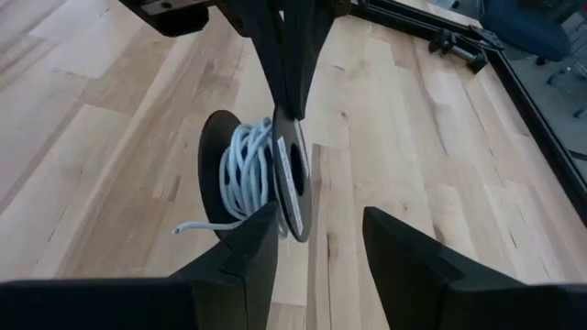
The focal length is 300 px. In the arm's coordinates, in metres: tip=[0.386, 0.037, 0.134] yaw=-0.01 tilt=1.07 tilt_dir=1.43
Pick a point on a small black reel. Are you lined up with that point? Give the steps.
Small black reel: at (290, 166)
Where the gripper would land if lowered straight down: (305, 244)
Error right in the picture ≈ -0.012 m
Error up in the picture ≈ 0.026 m
Picture right, in the arm's axes = (cos(yaw), sin(yaw)) = (cos(-0.01), sin(-0.01)) = (1.000, -0.010)
Picture up, in the arm's axes = (-sin(yaw), cos(yaw)) = (0.010, 1.000)
Move = error right × picture right + error up × picture up = -0.012 × (1.000, -0.010) + 0.026 × (0.010, 1.000) = (-0.012, 0.026) m
Target = tip + move = (0.386, 0.037) + (-0.012, 0.026) = (0.374, 0.063) m
Length of the move = √((-0.012)² + 0.026²) = 0.029 m
Lined up (within 0.02 m)? 0.029 ≥ 0.02, so no
